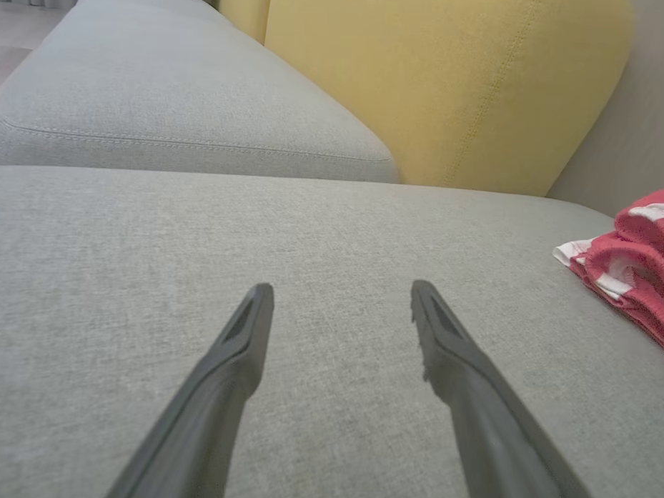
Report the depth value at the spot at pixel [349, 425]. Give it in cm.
About 12.5 centimetres.

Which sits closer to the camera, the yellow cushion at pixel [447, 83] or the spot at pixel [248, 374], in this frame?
the spot at pixel [248, 374]

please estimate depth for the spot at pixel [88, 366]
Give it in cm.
Estimated at 11.9 centimetres.

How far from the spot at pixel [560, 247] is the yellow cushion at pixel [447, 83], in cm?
About 36.0 centimetres apart.

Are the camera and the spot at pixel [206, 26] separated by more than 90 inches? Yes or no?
No

